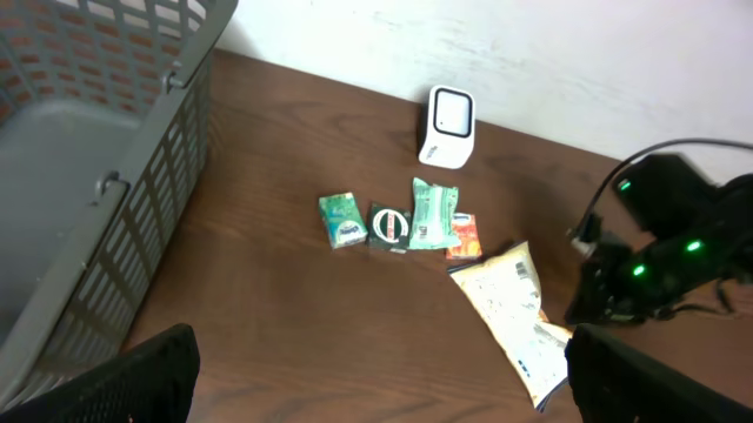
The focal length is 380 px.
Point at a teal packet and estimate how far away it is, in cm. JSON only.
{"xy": [432, 234], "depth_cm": 57.6}
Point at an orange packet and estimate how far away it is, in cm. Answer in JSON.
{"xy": [466, 250], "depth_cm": 59.3}
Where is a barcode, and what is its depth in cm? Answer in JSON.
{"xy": [521, 269], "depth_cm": 59.9}
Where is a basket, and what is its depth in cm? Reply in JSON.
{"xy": [106, 58], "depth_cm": 46.4}
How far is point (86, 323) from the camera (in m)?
0.28
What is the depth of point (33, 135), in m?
0.50
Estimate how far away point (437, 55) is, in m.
0.66
